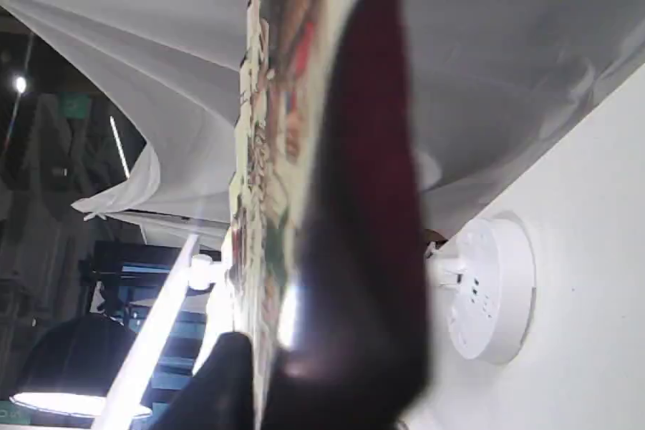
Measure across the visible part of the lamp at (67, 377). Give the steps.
Actual span ≈ 59.9 cm
Edges: (51, 412), (97, 314)
Span in the image = √((97 − 51)² + (412 − 314)²) = 108 px
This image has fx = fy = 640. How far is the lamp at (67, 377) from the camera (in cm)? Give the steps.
Distance from the camera = focal length × actual span / span in the image = 640 × 59.9 / 108 = 355.0 cm
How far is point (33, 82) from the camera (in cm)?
502.8
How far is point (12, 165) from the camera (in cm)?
516.0
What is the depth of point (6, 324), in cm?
510.5
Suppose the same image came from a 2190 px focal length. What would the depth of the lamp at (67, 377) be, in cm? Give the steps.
Distance from the camera = focal length × actual span / span in the image = 2190 × 59.9 / 108 = 1214.6 cm
